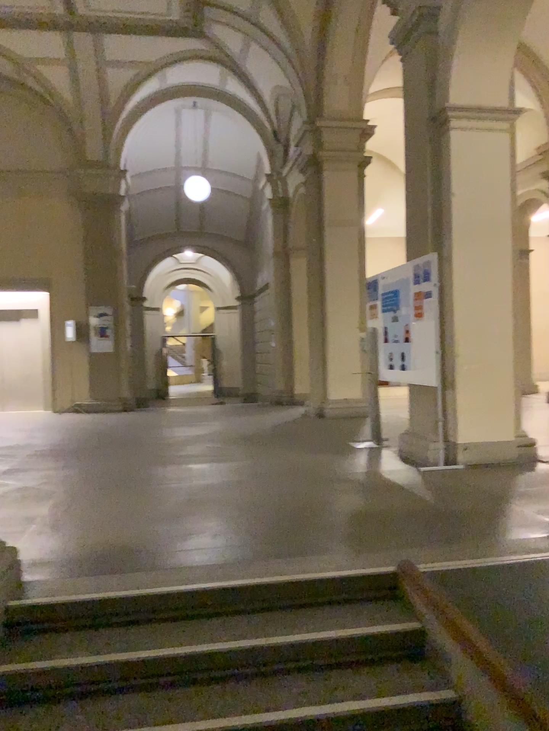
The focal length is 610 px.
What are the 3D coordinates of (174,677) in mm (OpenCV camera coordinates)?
(-400, 1294, 2459)

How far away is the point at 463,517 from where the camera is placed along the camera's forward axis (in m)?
3.81

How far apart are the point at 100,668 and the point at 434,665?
1.37 meters

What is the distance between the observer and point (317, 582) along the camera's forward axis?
2.91 m

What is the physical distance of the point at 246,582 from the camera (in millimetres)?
2844

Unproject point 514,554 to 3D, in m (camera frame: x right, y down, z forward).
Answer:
(1.24, 1.01, 3.12)

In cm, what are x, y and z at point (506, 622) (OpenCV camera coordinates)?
(95, 108, 247)

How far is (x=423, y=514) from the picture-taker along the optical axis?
391cm

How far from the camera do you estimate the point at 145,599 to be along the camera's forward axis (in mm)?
2773

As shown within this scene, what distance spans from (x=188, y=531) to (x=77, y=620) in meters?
1.04

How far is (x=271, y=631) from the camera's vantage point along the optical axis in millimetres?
2643

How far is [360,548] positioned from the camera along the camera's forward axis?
3.29m

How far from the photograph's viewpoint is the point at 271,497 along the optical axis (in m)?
4.45

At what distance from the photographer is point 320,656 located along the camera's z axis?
260cm
